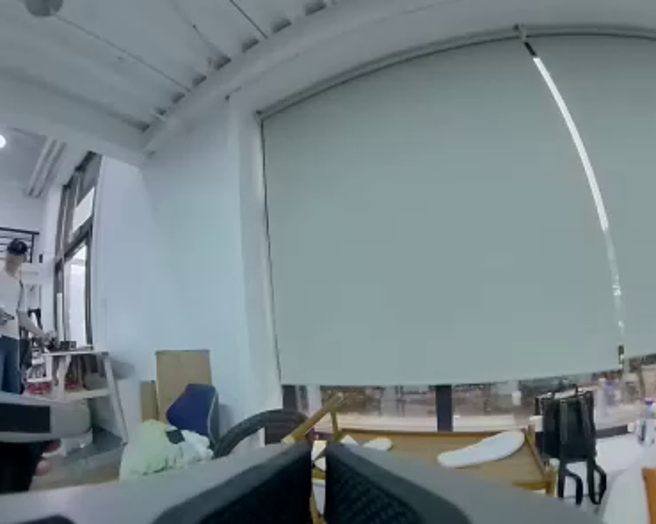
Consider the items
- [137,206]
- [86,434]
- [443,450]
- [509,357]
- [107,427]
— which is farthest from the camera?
[137,206]

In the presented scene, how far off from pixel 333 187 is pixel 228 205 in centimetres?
63.4

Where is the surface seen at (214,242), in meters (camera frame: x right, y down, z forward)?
(-0.695, -0.134, 1.586)

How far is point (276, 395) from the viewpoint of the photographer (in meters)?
1.426

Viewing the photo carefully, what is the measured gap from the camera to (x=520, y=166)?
1128mm

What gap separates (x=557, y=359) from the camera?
2.982 feet

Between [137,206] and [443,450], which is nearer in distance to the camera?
[443,450]

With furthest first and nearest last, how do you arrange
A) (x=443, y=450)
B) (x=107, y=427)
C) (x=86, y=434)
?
(x=107, y=427) → (x=86, y=434) → (x=443, y=450)

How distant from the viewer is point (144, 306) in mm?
1870

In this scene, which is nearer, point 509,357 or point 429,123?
point 509,357

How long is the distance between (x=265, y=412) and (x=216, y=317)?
0.632 metres

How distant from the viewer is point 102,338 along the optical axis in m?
2.212

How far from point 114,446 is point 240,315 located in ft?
4.934

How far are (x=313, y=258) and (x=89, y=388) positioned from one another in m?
2.085

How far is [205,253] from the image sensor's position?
1.612m

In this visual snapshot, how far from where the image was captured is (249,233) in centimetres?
157.0

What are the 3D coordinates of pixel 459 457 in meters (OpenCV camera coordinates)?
(0.381, 0.534, 0.589)

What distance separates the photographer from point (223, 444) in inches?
42.17

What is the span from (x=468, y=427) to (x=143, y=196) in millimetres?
2999

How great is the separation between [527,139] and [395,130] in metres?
0.672

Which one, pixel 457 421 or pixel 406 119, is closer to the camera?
pixel 457 421

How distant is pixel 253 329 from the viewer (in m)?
1.404

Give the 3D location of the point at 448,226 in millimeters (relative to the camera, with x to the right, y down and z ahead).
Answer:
(565, -178, 1224)
